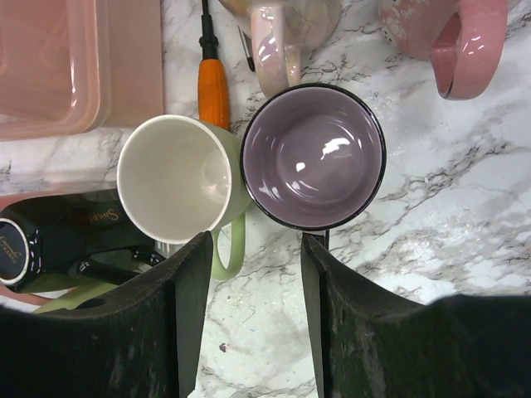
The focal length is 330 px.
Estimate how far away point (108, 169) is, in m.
0.332
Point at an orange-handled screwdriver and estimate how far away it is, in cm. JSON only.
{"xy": [213, 87], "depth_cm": 27.3}
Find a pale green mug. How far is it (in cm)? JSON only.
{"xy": [174, 178], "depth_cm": 25.3}
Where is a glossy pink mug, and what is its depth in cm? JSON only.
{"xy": [278, 41], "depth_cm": 18.4}
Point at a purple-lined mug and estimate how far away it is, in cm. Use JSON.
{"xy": [314, 157], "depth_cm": 27.5}
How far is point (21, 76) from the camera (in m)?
0.169
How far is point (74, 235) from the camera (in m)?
0.239
